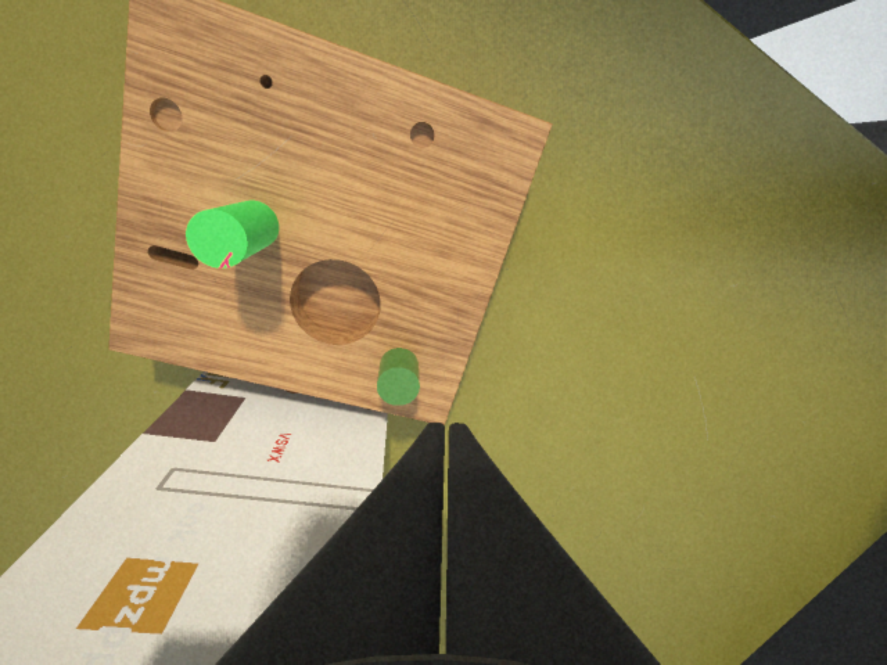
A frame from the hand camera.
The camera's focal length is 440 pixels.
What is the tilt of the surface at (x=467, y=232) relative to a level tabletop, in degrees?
About 0 deg
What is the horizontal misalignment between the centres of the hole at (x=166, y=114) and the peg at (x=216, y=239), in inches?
About 1.8 inches
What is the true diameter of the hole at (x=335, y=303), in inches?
About 1.5 inches
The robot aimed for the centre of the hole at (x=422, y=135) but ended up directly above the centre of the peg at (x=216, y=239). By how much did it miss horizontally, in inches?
About 2.9 inches
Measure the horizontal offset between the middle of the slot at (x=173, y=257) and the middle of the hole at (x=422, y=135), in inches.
About 4.3 inches
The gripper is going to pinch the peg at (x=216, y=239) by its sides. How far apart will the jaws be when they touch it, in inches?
About 0.7 inches
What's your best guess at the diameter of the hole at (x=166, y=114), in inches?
About 0.4 inches
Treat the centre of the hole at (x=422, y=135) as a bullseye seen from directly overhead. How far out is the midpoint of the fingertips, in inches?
About 3.1 inches
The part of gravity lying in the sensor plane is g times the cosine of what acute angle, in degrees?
About 69 deg
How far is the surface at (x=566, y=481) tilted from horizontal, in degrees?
About 0 deg
